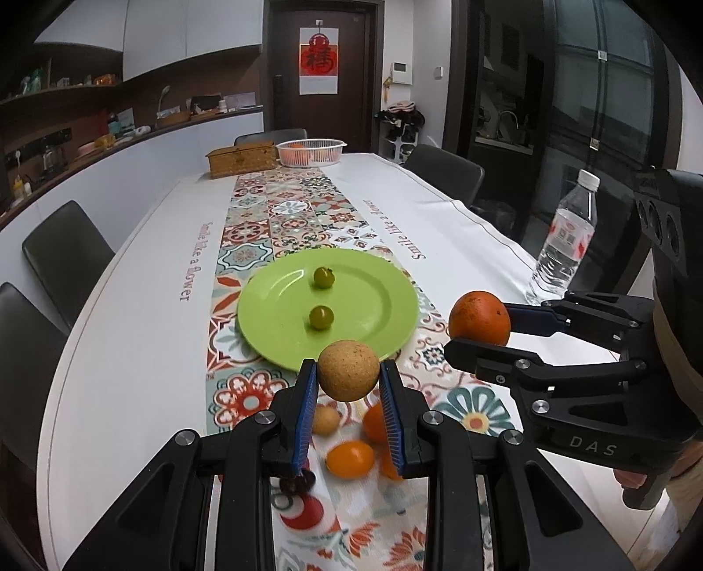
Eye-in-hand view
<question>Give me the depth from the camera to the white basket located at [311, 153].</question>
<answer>The depth at the white basket located at [311, 153] is 84.8 centimetres.</answer>
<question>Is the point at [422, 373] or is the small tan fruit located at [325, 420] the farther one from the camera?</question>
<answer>From the camera's viewpoint, the farther of the point at [422, 373] and the small tan fruit located at [325, 420] is the point at [422, 373].</answer>
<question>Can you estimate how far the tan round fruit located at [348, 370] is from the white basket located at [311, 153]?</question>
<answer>The tan round fruit located at [348, 370] lies at a distance from the white basket located at [311, 153] of about 92.7 centimetres.</answer>
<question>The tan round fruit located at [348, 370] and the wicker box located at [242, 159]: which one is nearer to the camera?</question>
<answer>Between the tan round fruit located at [348, 370] and the wicker box located at [242, 159], the one closer to the camera is the tan round fruit.</answer>
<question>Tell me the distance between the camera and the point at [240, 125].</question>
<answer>The point at [240, 125] sits 145.1 centimetres from the camera.</answer>
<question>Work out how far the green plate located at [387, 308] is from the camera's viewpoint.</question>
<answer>The distance from the camera to the green plate located at [387, 308] is 32.8 centimetres.</answer>
